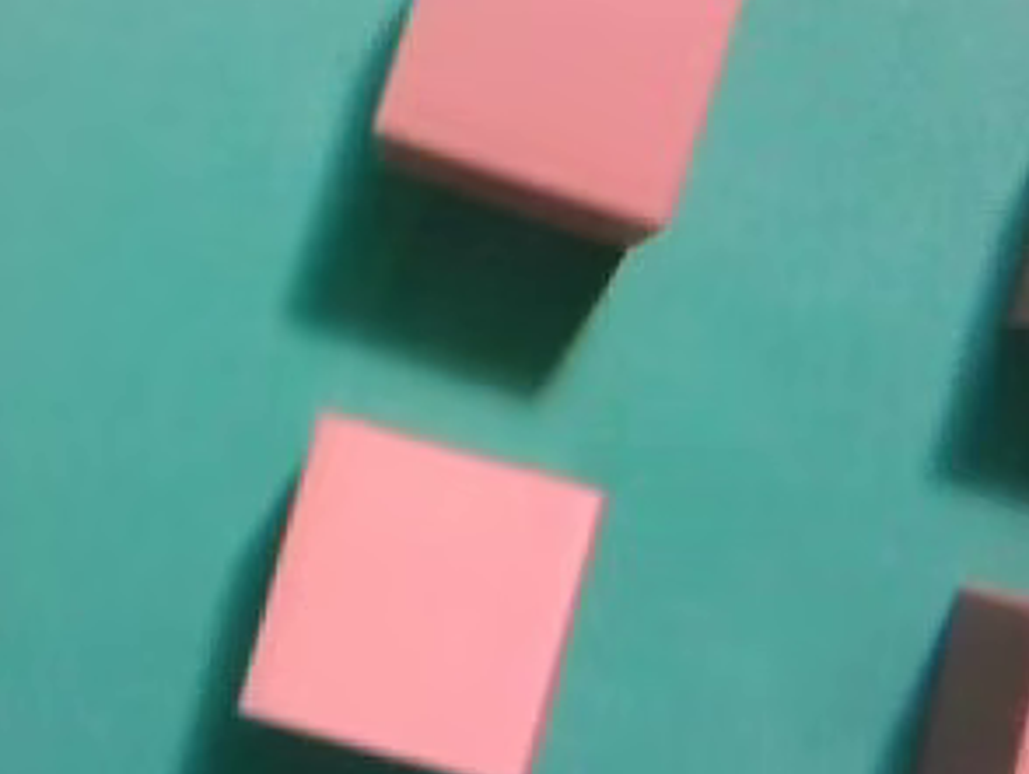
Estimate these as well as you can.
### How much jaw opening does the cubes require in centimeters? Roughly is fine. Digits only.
3

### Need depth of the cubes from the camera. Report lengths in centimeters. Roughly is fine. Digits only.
17

